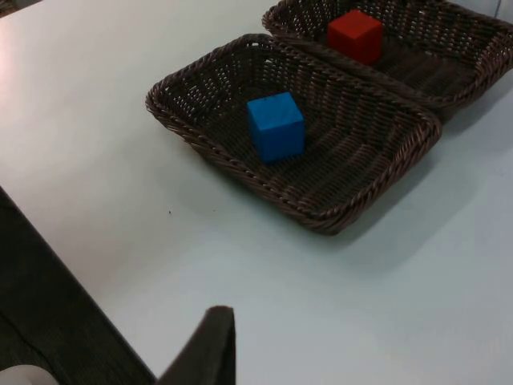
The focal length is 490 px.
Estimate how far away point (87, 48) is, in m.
0.752
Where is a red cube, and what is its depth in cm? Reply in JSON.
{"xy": [354, 34], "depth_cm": 59.9}
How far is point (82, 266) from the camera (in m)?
0.482
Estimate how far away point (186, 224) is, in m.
0.508
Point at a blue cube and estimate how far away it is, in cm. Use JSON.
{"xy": [276, 125], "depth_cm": 50.8}
